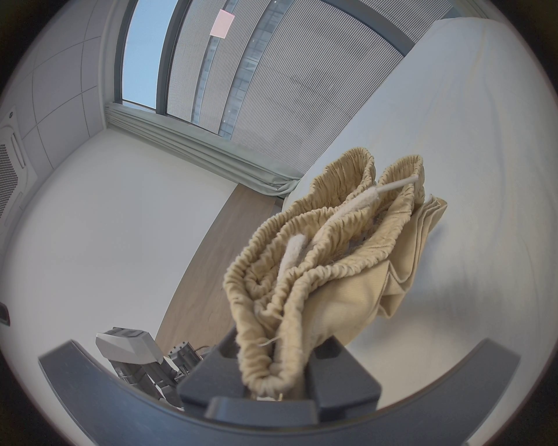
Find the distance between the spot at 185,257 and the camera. 90.3cm
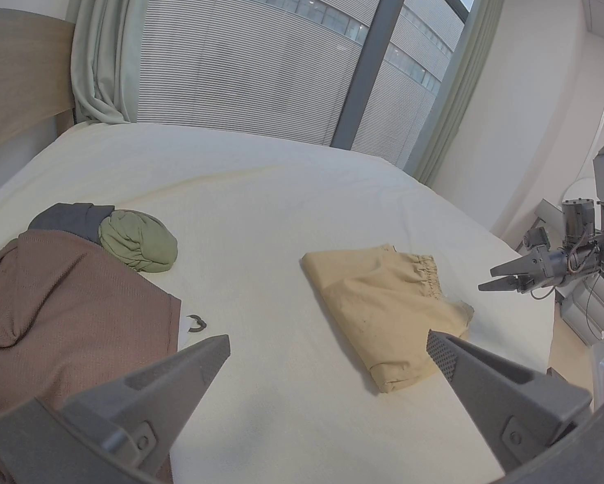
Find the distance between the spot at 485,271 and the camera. 49.6cm
